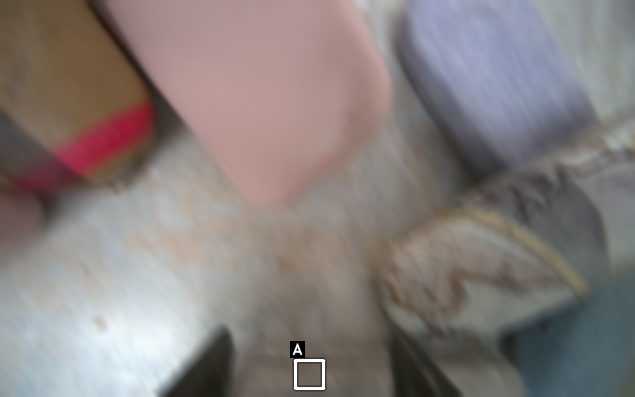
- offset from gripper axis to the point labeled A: 0.0 cm right, 0.9 cm down.
